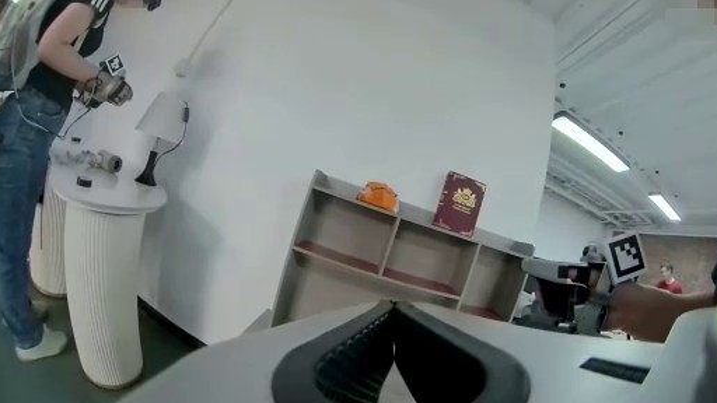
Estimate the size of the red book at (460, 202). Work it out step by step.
Actual size: about 22.7 cm
Opposite edges: (452, 231), (468, 176)
Apparent size = sqrt((468 - 452)^2 + (231 - 176)^2) = 57 px
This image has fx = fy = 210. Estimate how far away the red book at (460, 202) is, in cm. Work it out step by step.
Depth = focal length * actual size / apparent size = 210 * 22.7 / 57 = 83.6 cm
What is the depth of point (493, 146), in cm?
88.8
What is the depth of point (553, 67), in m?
0.968
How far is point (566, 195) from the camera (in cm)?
330.3
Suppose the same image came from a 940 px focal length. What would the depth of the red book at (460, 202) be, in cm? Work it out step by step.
Depth = focal length * actual size / apparent size = 940 * 22.7 / 57 = 374.4 cm
